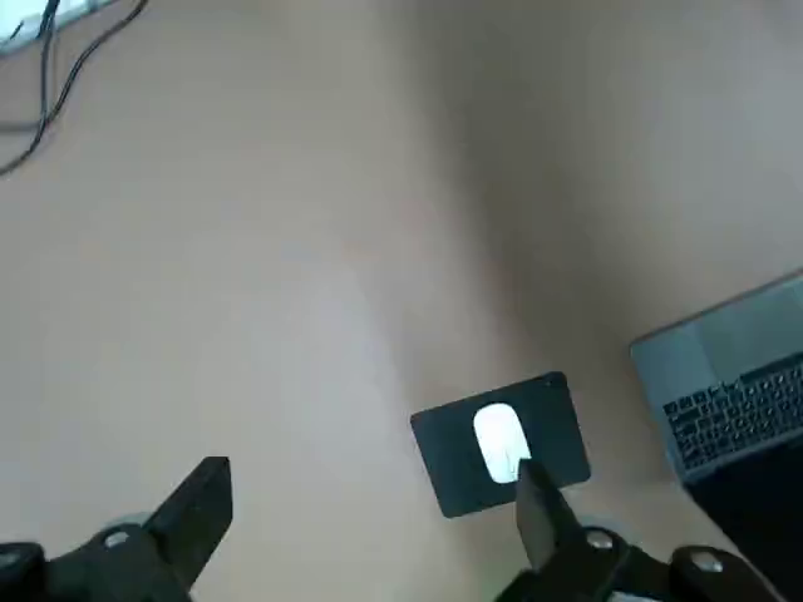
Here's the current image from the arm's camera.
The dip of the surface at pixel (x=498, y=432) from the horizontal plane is 2°.
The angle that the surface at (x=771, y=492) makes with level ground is 82°.
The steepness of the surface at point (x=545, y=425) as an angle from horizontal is 1°.
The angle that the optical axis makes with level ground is 79°.
